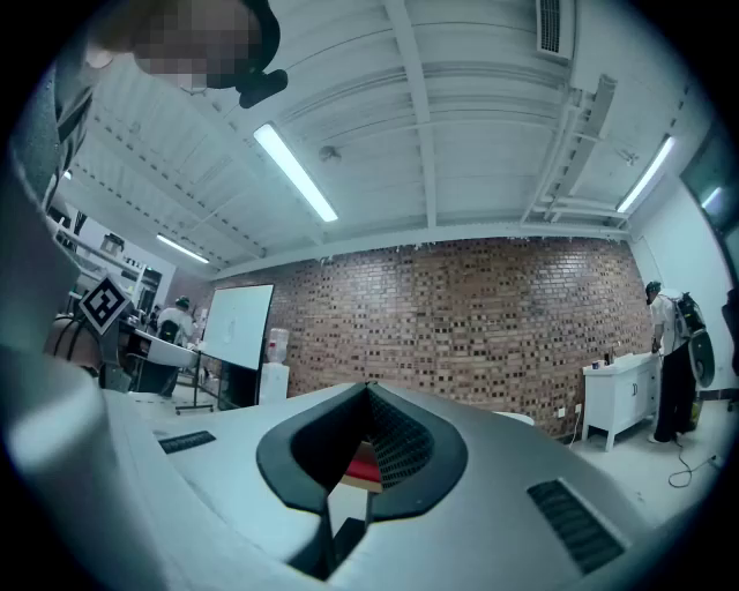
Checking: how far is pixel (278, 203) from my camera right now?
2.38 metres.
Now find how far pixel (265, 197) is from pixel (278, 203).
0.23 metres.
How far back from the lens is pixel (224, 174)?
1.72 metres.
